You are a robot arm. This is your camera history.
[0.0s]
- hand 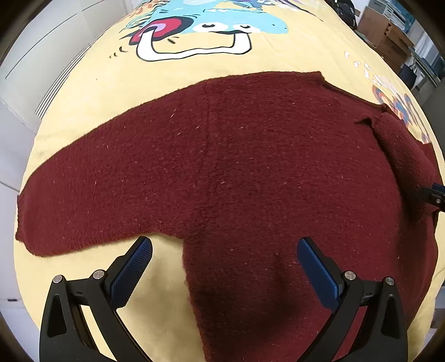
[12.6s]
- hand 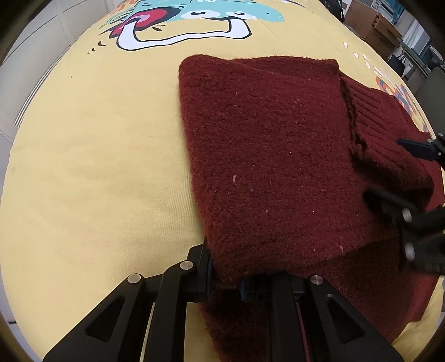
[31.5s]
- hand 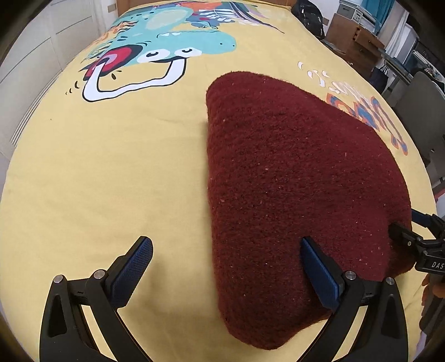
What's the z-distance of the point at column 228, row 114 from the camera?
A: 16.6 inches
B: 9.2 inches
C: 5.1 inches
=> C: 5.1 inches
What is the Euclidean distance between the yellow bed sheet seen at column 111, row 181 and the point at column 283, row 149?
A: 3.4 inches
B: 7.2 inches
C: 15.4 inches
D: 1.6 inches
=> B: 7.2 inches
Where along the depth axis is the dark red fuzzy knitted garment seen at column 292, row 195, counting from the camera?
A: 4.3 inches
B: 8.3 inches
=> A: 4.3 inches
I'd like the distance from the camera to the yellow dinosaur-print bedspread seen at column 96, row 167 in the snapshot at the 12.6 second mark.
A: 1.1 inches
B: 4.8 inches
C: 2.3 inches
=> B: 4.8 inches
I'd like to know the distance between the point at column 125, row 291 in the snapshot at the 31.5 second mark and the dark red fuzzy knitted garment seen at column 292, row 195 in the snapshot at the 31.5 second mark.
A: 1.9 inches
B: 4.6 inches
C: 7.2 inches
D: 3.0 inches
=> B: 4.6 inches
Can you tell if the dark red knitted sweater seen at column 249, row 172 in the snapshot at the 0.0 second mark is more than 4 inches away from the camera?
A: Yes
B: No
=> A: Yes
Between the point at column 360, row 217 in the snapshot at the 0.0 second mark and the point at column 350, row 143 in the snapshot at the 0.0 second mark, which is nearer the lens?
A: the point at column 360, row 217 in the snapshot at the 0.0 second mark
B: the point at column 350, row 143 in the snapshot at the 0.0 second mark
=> A: the point at column 360, row 217 in the snapshot at the 0.0 second mark
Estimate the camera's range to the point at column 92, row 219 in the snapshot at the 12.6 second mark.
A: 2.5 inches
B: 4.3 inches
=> B: 4.3 inches
